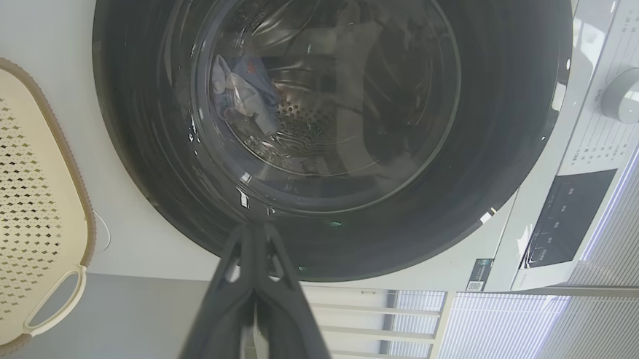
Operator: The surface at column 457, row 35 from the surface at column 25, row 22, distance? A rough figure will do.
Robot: Approx. 46 centimeters
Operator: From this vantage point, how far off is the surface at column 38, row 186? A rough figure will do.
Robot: Approx. 42 centimeters
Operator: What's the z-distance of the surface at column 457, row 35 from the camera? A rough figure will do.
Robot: Approx. 35 centimeters
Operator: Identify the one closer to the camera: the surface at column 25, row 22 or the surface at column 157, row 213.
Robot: The surface at column 25, row 22
